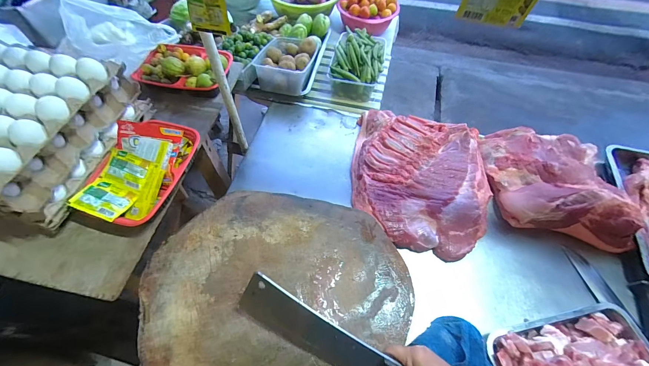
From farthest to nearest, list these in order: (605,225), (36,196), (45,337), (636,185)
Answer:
(45,337), (636,185), (605,225), (36,196)

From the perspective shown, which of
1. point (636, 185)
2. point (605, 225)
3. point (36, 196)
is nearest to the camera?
point (36, 196)

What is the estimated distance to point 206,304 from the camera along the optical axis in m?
0.477

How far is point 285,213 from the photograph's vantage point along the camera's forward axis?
1.883ft

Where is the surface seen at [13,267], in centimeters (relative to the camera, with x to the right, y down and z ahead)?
(-50.6, 13.7, 45.2)

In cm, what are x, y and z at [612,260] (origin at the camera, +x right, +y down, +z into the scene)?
(65.5, 17.6, 63.2)

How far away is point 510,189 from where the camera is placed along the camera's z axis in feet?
2.252

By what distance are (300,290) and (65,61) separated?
56.5 cm

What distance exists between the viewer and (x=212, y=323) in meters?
0.462

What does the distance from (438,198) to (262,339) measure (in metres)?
0.482

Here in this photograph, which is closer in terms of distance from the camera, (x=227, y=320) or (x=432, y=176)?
(x=227, y=320)

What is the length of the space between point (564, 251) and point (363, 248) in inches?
19.56

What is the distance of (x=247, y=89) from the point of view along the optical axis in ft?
2.755

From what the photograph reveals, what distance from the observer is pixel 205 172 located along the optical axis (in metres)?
0.723

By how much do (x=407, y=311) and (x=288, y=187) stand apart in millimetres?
397

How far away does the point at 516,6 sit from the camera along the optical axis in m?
0.372

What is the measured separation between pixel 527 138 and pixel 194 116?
83.1 centimetres

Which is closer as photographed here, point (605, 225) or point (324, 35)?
point (605, 225)

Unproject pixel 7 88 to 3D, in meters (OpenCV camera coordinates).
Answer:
(-0.528, -0.156, 0.463)

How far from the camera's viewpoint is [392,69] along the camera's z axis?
2183 millimetres

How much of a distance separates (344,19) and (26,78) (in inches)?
38.37

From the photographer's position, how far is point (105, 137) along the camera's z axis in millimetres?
522
